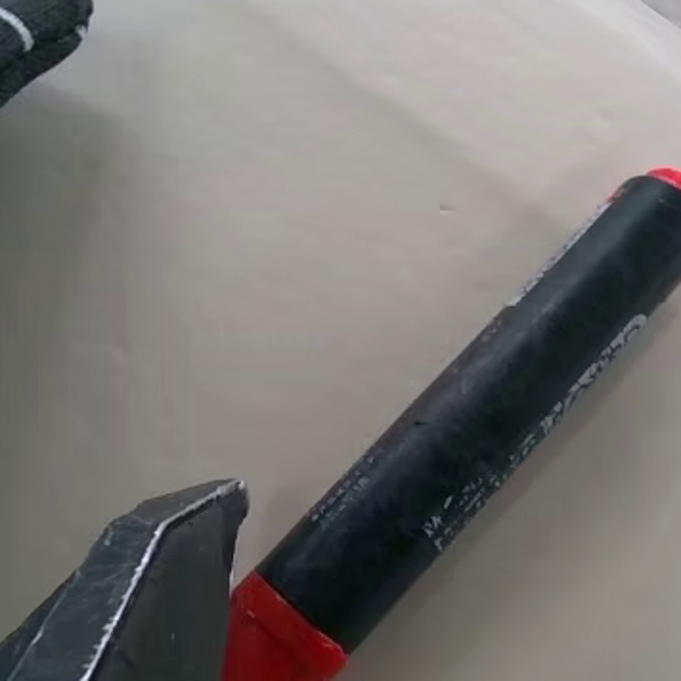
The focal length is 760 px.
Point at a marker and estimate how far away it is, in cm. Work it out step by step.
Location: (307, 607)
Edge pixels: (382, 437), (468, 519)
Apparent size = sqrt((468 - 382)^2 + (519 - 437)^2) = 119 px
Physical size: about 1.8 cm
Distance = focal length * physical size / apparent size = 760 * 1.8 / 119 = 11.5 cm
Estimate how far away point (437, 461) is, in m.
0.113
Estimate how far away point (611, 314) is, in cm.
12.5
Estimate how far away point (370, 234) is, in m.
0.138
